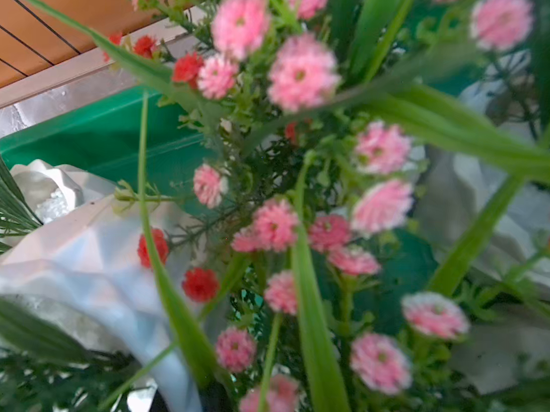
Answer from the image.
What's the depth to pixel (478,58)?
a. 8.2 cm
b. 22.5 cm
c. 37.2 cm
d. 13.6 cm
a
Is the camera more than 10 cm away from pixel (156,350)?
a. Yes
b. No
b
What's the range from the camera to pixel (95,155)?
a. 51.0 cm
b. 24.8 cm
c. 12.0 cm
b
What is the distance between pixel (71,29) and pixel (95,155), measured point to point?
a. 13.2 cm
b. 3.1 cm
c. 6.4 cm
a
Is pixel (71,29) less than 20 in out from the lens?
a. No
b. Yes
b
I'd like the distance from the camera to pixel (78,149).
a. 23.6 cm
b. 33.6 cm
a
